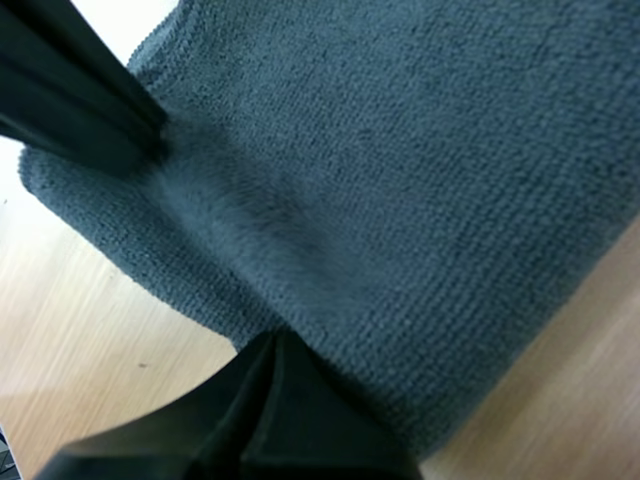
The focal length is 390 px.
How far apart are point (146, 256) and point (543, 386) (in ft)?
0.388

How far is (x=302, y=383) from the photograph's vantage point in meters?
0.081

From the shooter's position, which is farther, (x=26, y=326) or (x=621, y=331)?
(x=26, y=326)

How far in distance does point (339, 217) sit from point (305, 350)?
36 mm

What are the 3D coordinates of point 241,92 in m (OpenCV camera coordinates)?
(-0.027, -0.049, 0.126)

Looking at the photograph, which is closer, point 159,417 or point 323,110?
point 159,417

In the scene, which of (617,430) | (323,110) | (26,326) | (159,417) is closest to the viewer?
(159,417)

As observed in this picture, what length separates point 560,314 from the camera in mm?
93

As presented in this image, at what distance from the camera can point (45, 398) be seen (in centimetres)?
19.9

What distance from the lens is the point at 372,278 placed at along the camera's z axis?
0.315 feet

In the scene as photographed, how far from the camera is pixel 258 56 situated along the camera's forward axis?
12.4 cm

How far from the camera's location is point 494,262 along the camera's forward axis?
0.268 feet

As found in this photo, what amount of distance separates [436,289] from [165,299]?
0.285 ft

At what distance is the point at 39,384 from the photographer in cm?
20.4

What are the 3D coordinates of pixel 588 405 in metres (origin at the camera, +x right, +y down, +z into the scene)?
(0.061, 0.037, 0.088)

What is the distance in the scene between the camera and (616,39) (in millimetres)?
75

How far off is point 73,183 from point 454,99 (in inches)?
4.75

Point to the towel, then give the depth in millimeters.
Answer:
(420, 149), 95 millimeters
